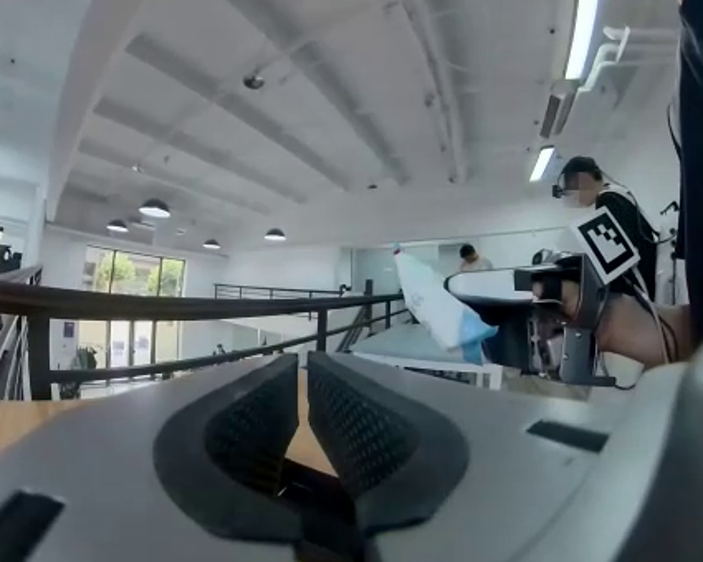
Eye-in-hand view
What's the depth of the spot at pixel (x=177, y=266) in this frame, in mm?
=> 6491 mm
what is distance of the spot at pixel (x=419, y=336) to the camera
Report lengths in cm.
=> 195.4 cm
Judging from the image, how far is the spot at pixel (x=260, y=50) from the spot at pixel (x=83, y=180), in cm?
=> 587.7 cm
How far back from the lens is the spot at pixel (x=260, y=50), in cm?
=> 203.9 cm
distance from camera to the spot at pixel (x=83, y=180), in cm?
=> 371.7 cm
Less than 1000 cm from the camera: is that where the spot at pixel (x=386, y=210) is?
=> yes
